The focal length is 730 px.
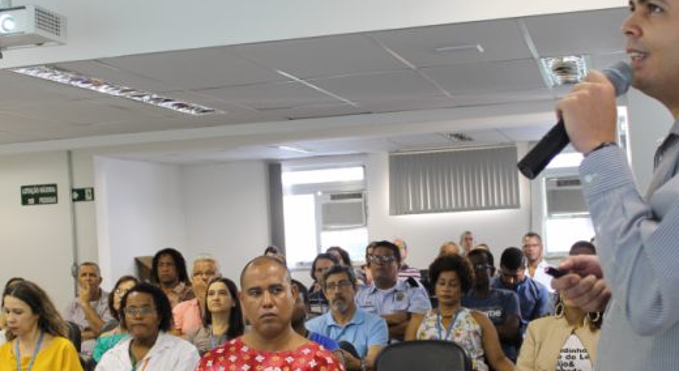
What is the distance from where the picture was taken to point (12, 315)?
3857 millimetres

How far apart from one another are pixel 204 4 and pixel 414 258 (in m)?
7.43

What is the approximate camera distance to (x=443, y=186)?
11163mm

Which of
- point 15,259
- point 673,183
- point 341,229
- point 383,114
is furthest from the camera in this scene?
point 341,229

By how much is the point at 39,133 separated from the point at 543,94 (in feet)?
17.6

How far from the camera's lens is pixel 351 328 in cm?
460

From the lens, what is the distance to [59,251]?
9.61m

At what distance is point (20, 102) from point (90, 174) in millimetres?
3349

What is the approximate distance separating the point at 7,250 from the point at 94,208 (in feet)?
4.87

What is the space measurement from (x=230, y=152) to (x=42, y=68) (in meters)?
5.27

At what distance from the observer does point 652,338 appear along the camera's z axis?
922 mm

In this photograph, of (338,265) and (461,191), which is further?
(461,191)

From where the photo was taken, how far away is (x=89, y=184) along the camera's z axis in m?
9.52

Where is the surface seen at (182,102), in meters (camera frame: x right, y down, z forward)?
(-1.42, -0.75, 6.66)

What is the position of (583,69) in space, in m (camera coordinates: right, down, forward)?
(1.95, -0.92, 5.94)

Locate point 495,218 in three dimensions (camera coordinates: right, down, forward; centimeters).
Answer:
(233, 50, 1102)

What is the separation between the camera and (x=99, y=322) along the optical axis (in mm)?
6432

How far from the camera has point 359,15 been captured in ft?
14.3

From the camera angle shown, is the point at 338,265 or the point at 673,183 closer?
the point at 673,183

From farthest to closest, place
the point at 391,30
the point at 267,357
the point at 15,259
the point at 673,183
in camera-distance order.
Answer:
the point at 15,259
the point at 391,30
the point at 267,357
the point at 673,183

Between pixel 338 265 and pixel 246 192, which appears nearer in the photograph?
pixel 338 265

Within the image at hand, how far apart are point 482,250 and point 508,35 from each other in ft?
7.43

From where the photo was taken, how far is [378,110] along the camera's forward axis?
7.62 meters
